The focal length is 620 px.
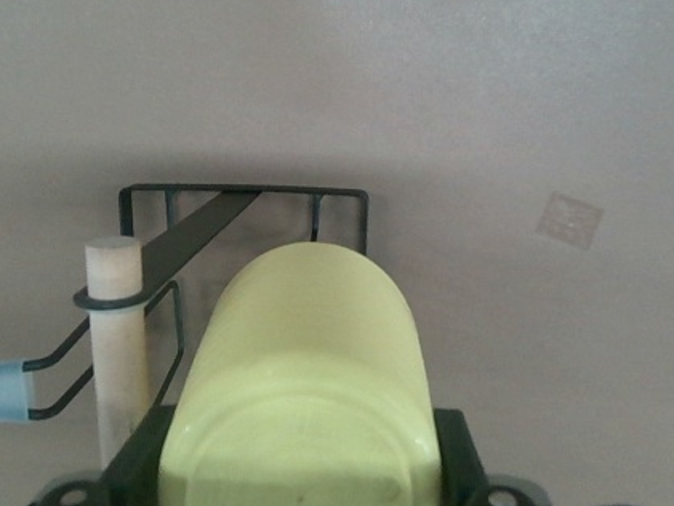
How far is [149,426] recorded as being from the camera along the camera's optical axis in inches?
5.76

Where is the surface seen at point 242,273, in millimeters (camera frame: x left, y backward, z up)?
(30, -201, -6)

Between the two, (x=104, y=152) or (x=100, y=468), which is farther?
(x=100, y=468)

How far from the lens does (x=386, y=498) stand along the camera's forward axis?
0.403 feet

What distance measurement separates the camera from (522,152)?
316mm

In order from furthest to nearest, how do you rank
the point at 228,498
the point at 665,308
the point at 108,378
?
the point at 665,308 → the point at 108,378 → the point at 228,498

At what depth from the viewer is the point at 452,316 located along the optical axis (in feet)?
1.122

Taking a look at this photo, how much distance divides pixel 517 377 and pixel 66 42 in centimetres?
30.3

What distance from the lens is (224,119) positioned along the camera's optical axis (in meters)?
0.323

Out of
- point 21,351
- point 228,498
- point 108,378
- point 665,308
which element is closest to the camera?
point 228,498

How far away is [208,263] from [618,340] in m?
0.229

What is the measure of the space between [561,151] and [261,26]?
167 millimetres

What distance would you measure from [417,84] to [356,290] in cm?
17.2

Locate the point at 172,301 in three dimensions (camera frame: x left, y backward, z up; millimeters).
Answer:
(92, -352, -27)

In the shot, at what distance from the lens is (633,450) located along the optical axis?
354mm

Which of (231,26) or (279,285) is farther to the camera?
(231,26)

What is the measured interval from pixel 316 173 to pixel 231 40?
8.1 centimetres

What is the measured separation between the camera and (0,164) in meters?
0.338

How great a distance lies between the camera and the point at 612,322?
336 mm

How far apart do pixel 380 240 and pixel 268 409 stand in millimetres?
220

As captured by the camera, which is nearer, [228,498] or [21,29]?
[228,498]

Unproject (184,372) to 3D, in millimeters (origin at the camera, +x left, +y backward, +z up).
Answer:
(87, -362, -68)

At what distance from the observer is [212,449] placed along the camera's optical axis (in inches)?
4.81
